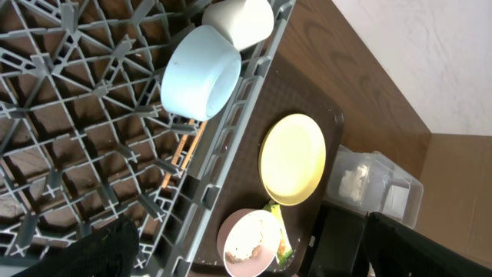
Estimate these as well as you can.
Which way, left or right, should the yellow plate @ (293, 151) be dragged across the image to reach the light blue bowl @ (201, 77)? left
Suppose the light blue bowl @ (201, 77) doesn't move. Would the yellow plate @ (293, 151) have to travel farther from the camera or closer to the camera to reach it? closer
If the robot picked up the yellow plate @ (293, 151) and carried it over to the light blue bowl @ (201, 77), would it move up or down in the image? up
